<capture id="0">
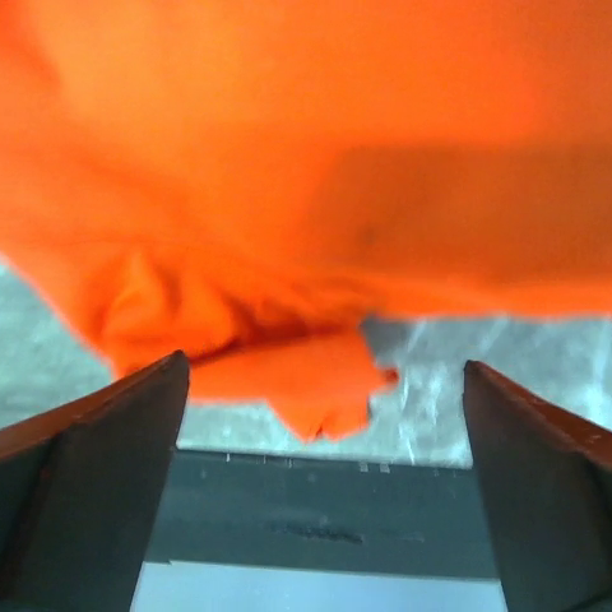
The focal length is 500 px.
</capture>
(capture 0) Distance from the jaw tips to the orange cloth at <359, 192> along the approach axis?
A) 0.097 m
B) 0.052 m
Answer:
B)
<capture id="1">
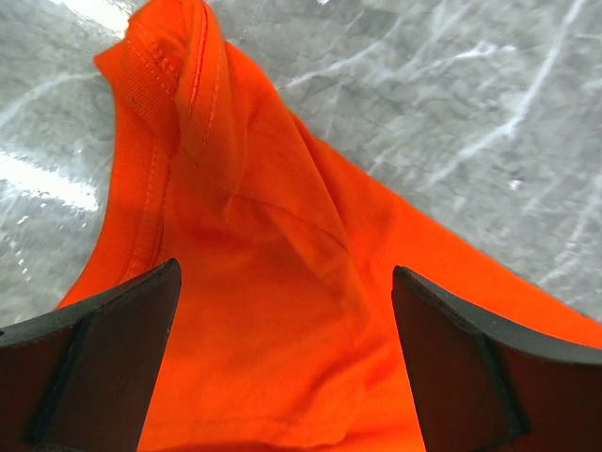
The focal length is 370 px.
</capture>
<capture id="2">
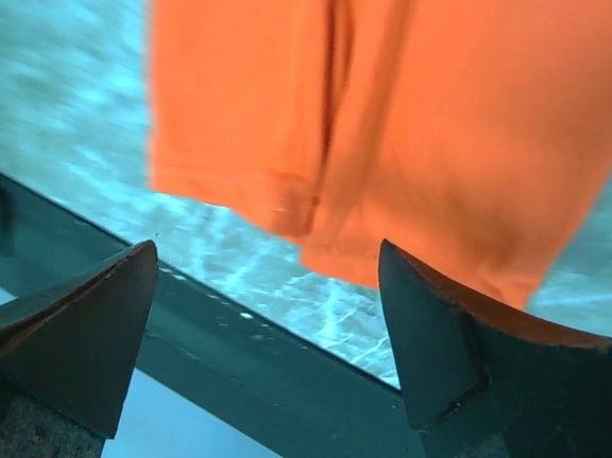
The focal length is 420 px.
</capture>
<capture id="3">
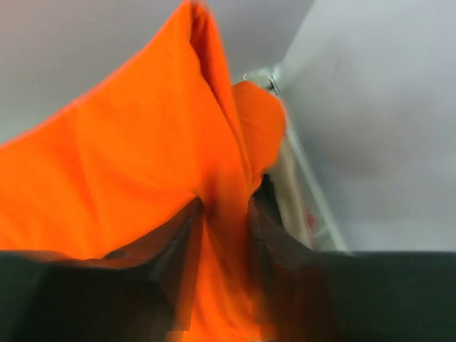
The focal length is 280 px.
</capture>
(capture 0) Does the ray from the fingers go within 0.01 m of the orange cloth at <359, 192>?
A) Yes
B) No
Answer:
B)
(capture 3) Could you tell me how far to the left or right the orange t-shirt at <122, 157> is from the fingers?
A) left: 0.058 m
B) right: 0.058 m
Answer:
A)
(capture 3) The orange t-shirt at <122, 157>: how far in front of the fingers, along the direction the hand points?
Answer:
0.024 m.
